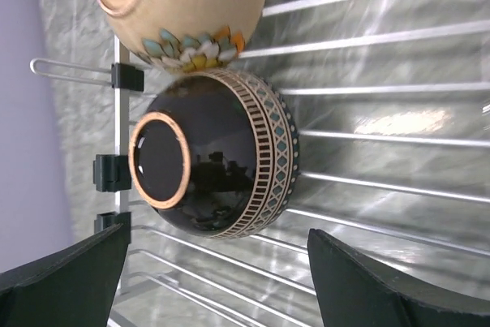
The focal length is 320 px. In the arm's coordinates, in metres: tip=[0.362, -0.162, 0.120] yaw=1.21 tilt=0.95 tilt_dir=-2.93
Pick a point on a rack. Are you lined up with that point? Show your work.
Rack: at (393, 187)
Spot straight below the gripper: (268, 219)
Gap right in the image ≈ 0.055 m
Gap up in the image ≈ 0.019 m
Image right, in the arm's axes = (cos(yaw), sin(yaw)) = (cos(1.21), sin(1.21)) = (0.353, 0.936)
Image up, in the arm's axes = (-sin(yaw), cos(yaw)) = (-0.936, 0.353)
Move = gap right · image right + gap up · image up = 0.055 · (0.353, 0.936) + 0.019 · (-0.936, 0.353) = (0.002, 0.058) m
Goal = tip + move = (0.362, -0.162) + (0.002, 0.058) = (0.364, -0.104) m
Distance to move = √(0.002² + 0.058²) = 0.058 m
Lined up (within 0.02 m)? 0.058 ≥ 0.02, so no
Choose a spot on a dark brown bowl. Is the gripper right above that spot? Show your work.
Dark brown bowl: at (214, 154)
Spot straight below the gripper: (268, 219)
Gap right in the image ≈ -0.011 m
Gap up in the image ≈ 0.037 m
Image right, in the arm's axes = (cos(yaw), sin(yaw)) = (cos(1.21), sin(1.21)) = (0.353, 0.936)
Image up, in the arm's axes = (-sin(yaw), cos(yaw)) = (-0.936, 0.353)
Move = gap right · image right + gap up · image up = -0.011 · (0.353, 0.936) + 0.037 · (-0.936, 0.353) = (-0.039, 0.003) m
Goal = tip + move = (0.362, -0.162) + (-0.039, 0.003) = (0.323, -0.159) m
Distance to move = √((-0.039)² + 0.003²) = 0.039 m
Lined up (within 0.02 m)? 0.039 ≥ 0.02, so no
